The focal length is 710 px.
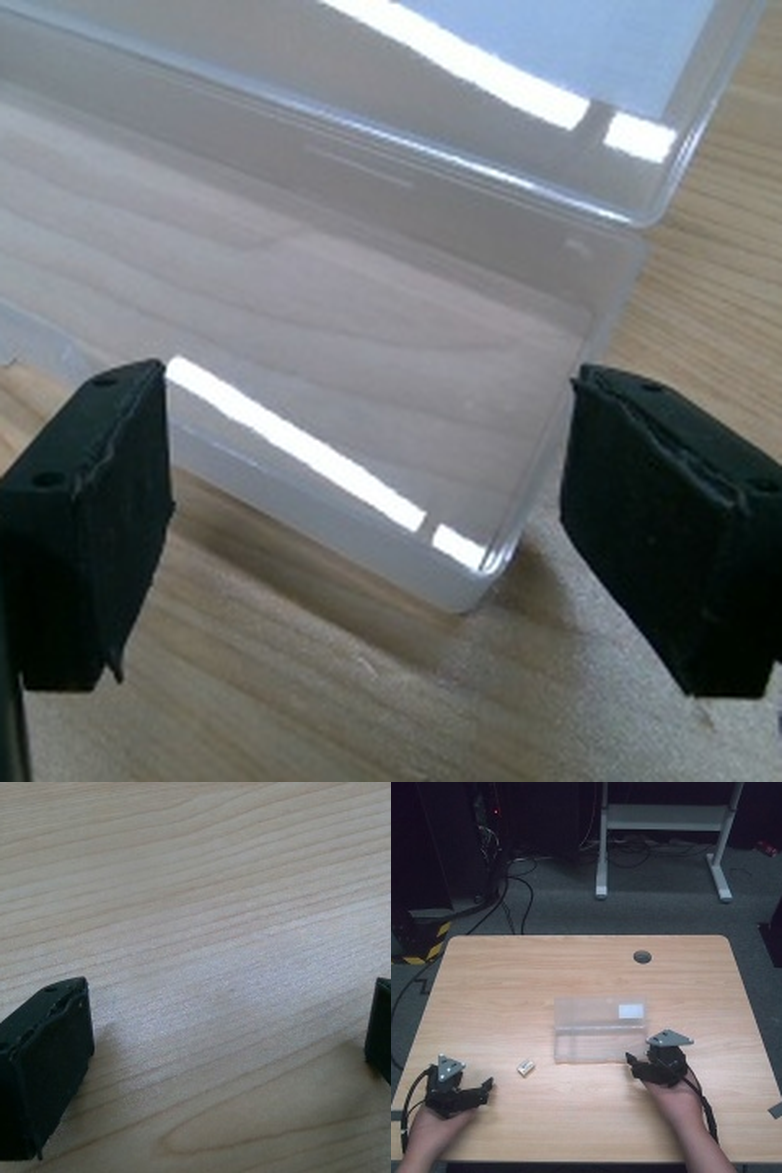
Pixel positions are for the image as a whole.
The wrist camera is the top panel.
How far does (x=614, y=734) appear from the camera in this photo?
0.104m

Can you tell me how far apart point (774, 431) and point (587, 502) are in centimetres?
5.9

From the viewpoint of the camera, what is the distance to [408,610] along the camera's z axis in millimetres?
110

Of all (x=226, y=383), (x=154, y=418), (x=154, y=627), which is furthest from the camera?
(x=226, y=383)

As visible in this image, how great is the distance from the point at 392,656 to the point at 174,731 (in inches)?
1.31

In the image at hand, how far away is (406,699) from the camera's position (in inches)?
4.07

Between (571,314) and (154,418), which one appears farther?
(571,314)

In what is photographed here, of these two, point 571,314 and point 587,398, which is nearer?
point 587,398

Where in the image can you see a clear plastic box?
(157, 308)

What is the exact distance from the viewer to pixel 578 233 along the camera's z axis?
0.150 m

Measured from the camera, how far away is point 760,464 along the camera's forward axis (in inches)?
2.90

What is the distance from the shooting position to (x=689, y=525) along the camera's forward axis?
0.244 ft

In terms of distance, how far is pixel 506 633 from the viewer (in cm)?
11.0

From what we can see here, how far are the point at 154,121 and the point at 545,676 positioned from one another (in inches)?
5.66

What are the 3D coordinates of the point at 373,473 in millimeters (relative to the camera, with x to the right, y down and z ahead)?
(-3, 14, 122)

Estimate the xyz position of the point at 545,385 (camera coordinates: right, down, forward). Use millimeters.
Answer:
(28, -1, 134)

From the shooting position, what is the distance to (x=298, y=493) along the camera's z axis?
0.389 feet

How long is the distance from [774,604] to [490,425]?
0.201 ft
